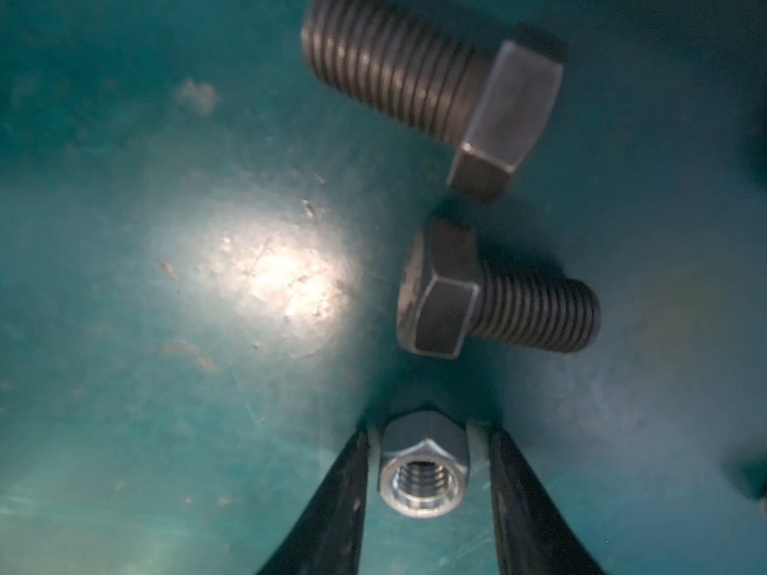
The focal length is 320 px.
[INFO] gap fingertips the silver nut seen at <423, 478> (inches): 0.2
